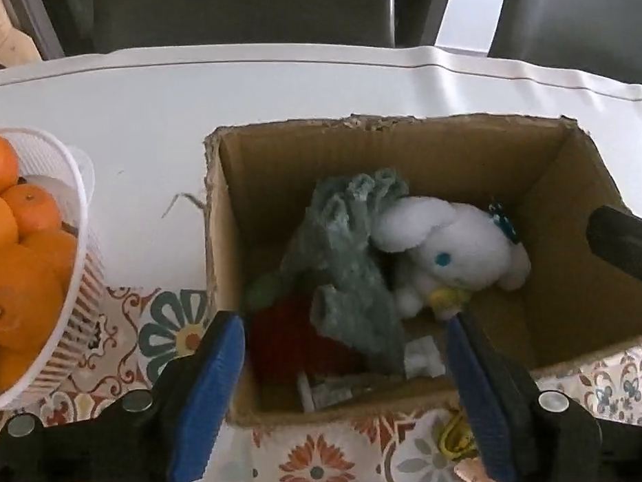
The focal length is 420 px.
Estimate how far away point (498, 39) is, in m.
0.523
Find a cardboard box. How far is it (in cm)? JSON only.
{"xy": [576, 311], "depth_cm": 26.3}
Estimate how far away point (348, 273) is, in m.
0.227
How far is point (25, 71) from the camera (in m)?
0.425
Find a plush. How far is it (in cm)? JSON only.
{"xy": [454, 249], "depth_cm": 26.5}
